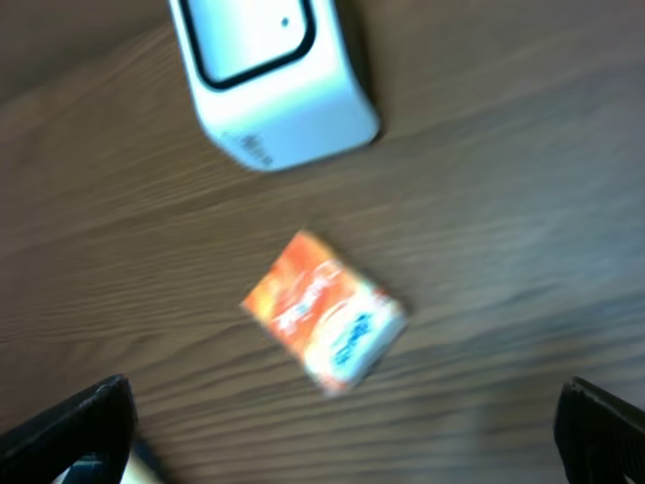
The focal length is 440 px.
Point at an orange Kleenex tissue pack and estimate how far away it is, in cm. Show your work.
Pixel: (324, 309)
Opposite edges: (268, 273), (375, 358)
Apparent size = sqrt((375 - 268)**2 + (358 - 273)**2) = 137 px
Real size ~ 7.2 cm
Depth = focal length * real size / apparent size = 440 * 7.2 / 137 = 23.1 cm
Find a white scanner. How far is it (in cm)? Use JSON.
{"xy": [273, 61], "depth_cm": 21.5}
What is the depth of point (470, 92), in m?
0.238
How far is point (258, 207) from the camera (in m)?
0.285
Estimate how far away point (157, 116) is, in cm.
34.5
